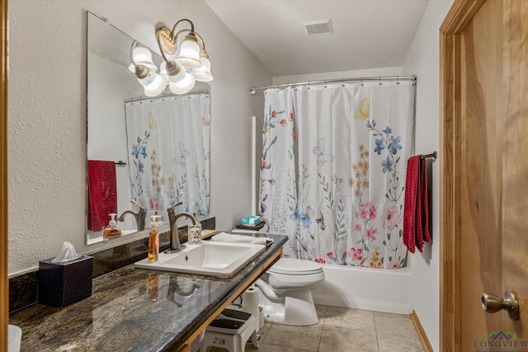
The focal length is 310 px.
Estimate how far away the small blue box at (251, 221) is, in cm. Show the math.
Edge pixels: (241, 219), (262, 220)
True size ≈ 17.8 cm
Size in the image = √((262 − 241)² + (220 − 219)²) = 21 px
Distance = focal length × true size ÷ size in the image = 310 × 17.8 ÷ 21 = 262.8 cm
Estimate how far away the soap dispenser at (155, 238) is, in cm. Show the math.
Edge pixels: (155, 214), (153, 262)
True size ≈ 22.3 cm
Size in the image = √((155 − 153)² + (262 − 214)²) = 48 px
Distance = focal length × true size ÷ size in the image = 310 × 22.3 ÷ 48 = 144.0 cm
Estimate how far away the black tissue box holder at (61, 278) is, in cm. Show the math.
Edge pixels: (37, 281), (92, 281)
True size ≈ 17.8 cm
Size in the image = 92 − 37 = 55 px
Distance = focal length × true size ÷ size in the image = 310 × 17.8 ÷ 55 = 100.3 cm
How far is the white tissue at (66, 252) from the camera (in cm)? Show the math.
Edge pixels: (54, 257), (77, 257)
True size ≈ 8.1 cm
Size in the image = 77 − 54 = 23 px
Distance = focal length × true size ÷ size in the image = 310 × 8.1 ÷ 23 = 109.2 cm
